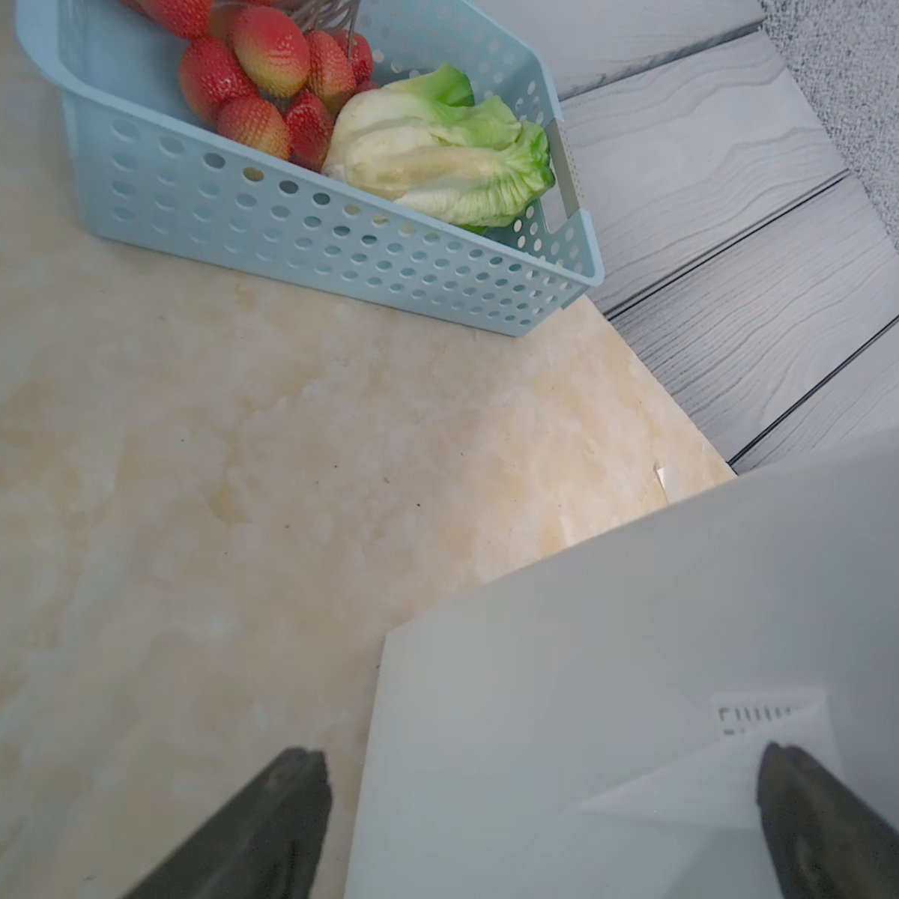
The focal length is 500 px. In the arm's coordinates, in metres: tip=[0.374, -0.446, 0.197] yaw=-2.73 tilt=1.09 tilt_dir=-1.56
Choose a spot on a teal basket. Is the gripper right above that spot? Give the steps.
Teal basket: pixel (177, 192)
Where the gripper would land: (283, 755)
Gap right in the picture ≈ -0.099 m
Gap up in the picture ≈ 0.193 m
Picture right, in the arm's axes = (cos(yaw), sin(yaw)) = (cos(-2.73), sin(-2.73)) = (-0.916, -0.400)
Picture up, in the arm's axes = (-sin(yaw), cos(yaw)) = (0.400, -0.916)
Move = gap right × picture right + gap up × picture up = -0.099 × (-0.916, -0.400) + 0.193 × (0.400, -0.916) = (0.168, -0.137) m
Target = tip + move = (0.374, -0.446) + (0.168, -0.137) = (0.542, -0.583) m
Length of the move = √(0.168² + (-0.137)²) = 0.217 m
Lined up (within 0.02 m)? 0.217 ≥ 0.02, so no
